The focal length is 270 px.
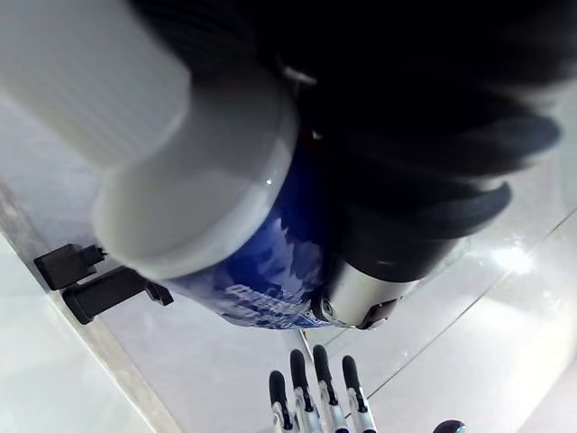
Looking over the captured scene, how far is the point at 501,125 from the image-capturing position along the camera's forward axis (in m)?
0.05

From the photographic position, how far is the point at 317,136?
0.219ft

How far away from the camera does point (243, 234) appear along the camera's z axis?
0.06 m

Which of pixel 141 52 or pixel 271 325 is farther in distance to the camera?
pixel 271 325

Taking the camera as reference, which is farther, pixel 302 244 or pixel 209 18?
pixel 302 244

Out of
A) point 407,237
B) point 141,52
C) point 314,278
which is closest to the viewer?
point 141,52

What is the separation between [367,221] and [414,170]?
0.02 metres

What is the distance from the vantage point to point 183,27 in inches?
1.97

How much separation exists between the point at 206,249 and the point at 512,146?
69 millimetres

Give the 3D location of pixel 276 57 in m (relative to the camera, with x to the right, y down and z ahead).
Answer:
(-0.004, -0.036, 0.059)

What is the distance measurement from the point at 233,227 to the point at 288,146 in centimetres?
2.3

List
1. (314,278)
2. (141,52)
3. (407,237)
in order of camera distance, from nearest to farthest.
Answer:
(141,52) → (407,237) → (314,278)

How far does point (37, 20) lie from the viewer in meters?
0.04

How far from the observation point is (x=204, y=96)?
2.22 inches

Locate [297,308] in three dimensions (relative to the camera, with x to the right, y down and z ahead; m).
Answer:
(0.000, 0.030, 0.099)

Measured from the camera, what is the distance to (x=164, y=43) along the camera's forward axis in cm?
5.1

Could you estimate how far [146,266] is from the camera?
0.199 ft

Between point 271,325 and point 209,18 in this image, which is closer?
point 209,18

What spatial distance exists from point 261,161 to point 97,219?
0.04 m

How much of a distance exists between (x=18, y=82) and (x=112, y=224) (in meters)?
0.03

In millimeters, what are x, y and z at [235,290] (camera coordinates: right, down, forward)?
(-17, 18, 75)

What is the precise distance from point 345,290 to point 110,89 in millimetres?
83

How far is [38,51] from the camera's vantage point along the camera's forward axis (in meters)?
0.04
